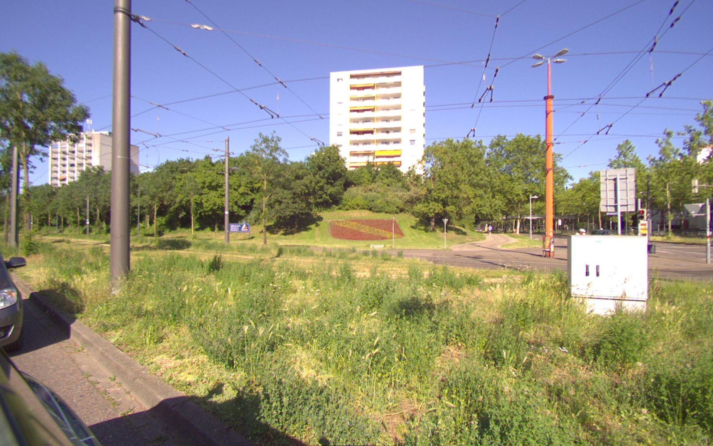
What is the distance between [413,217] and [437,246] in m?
13.7

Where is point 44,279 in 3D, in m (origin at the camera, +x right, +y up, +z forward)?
(-6.87, -1.26, 8.29)

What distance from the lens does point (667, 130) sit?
44.9 metres

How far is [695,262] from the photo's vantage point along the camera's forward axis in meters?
20.5

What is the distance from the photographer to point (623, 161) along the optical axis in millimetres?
52488

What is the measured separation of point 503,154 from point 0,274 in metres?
79.2

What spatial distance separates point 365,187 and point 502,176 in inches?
1238

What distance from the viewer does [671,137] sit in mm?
44350

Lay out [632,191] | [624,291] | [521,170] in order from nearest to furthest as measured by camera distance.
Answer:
[624,291] < [632,191] < [521,170]

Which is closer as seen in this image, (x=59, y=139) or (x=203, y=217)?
(x=59, y=139)

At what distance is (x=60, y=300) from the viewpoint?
6.67 m

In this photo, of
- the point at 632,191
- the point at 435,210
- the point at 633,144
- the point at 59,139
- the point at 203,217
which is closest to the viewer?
the point at 59,139

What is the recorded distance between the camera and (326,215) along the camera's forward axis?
53.2 metres

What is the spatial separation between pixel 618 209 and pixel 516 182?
142 feet

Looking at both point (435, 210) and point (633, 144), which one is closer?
point (435, 210)

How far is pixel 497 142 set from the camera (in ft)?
240

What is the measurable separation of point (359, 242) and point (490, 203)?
40.5 metres

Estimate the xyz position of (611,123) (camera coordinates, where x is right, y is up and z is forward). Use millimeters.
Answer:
(9653, 3518, 13727)

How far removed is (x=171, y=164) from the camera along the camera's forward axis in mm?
61542

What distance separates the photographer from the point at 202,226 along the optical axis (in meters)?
61.1

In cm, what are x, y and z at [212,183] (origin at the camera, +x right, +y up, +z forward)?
(-1952, 518, 5218)

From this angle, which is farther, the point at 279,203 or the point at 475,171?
the point at 475,171

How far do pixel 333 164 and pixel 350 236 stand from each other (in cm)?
1415
